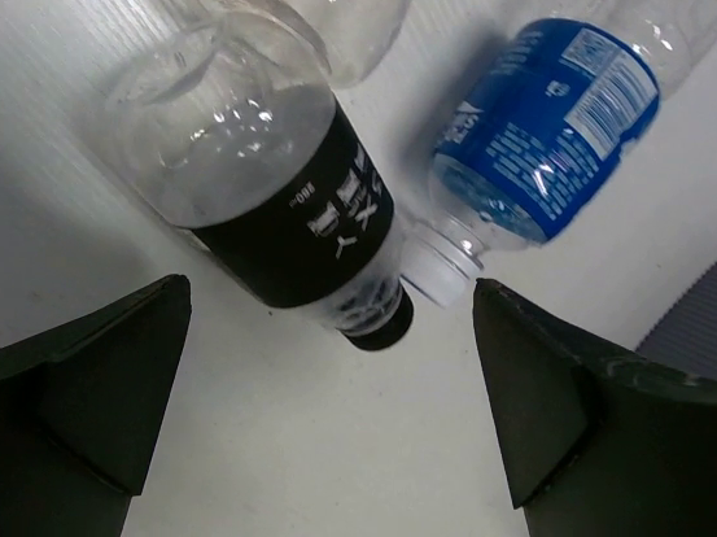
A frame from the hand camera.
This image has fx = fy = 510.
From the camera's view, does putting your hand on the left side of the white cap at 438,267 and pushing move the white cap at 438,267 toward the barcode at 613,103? Yes.
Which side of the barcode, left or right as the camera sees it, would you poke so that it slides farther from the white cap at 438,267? Left.
